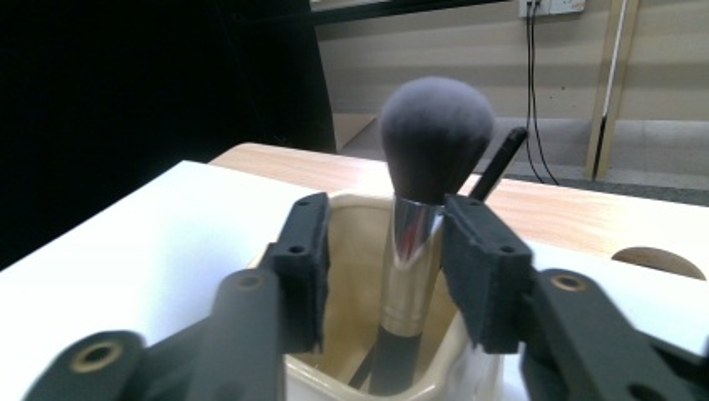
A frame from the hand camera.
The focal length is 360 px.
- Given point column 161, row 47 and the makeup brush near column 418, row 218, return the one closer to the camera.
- The makeup brush near column 418, row 218.
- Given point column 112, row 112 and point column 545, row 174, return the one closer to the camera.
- Point column 112, row 112.
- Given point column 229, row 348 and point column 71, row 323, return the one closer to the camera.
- Point column 229, row 348.
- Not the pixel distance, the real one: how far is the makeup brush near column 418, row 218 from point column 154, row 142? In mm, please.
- 1275 millimeters.
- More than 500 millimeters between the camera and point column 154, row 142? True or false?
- True.
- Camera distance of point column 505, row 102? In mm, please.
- 1260 millimeters.
